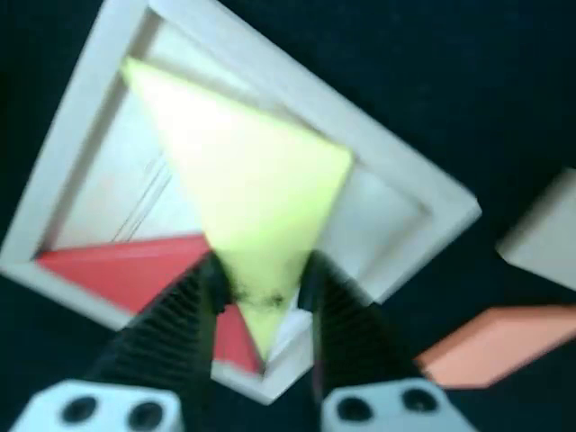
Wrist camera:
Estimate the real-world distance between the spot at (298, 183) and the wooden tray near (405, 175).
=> 3 centimetres
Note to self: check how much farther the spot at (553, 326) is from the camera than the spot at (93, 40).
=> 4 centimetres
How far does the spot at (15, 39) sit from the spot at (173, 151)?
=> 6 centimetres
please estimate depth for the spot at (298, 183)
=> 13 centimetres
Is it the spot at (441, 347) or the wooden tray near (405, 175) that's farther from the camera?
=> the spot at (441, 347)
